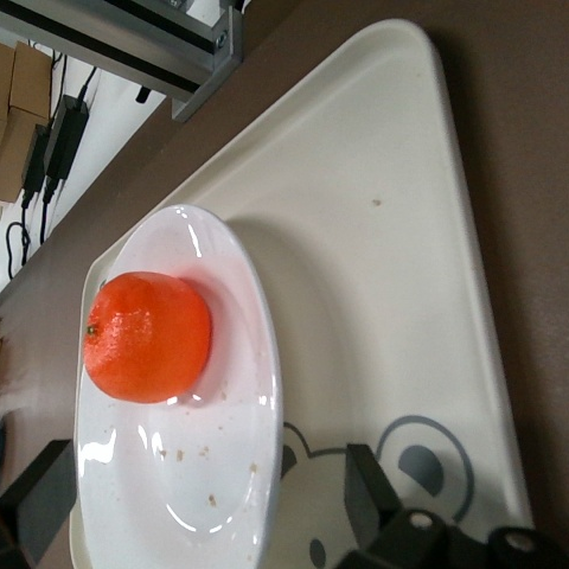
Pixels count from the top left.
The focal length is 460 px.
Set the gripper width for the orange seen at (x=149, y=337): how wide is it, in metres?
I'd estimate 0.066 metres.
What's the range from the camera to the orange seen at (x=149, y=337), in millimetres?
About 226 millimetres from the camera.
